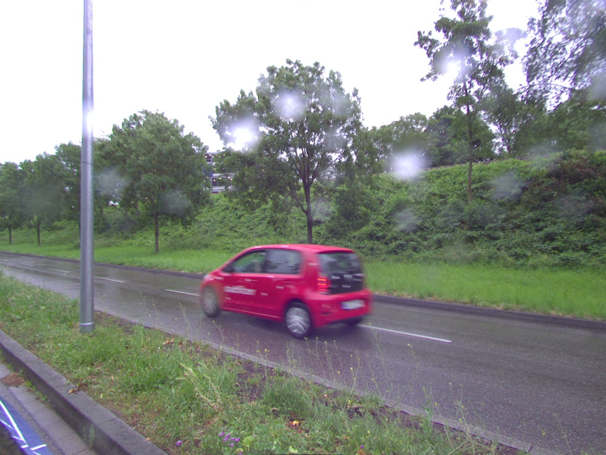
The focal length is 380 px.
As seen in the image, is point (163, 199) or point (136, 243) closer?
point (163, 199)

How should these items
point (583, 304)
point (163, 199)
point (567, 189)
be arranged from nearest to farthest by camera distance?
point (583, 304), point (567, 189), point (163, 199)

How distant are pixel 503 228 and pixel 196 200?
18.4m

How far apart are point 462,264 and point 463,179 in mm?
8760

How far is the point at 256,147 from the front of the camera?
13.8 meters

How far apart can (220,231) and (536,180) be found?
23.0 meters

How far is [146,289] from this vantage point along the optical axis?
12.0 meters

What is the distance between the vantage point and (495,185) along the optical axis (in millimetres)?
20466

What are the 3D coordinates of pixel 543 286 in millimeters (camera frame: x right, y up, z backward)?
(6592, -1563, -10300)

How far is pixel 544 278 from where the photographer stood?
1160 centimetres

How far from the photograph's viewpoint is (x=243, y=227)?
101 feet

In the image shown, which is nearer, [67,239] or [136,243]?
[136,243]

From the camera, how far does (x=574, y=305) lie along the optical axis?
7752 mm

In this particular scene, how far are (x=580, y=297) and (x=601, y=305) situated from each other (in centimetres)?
49

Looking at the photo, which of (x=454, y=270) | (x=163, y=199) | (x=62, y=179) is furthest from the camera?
(x=62, y=179)

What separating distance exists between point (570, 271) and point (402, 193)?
1289cm

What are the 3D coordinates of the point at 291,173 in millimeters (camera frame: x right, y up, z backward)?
(-436, 2020, -14496)

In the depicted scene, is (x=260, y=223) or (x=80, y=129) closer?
(x=80, y=129)

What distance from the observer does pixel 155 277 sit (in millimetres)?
19074

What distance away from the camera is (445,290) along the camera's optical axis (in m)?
9.85

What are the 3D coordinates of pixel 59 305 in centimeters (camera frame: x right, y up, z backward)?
(-493, -153, -772)

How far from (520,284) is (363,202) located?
20.3ft

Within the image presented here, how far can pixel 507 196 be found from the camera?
63.3ft
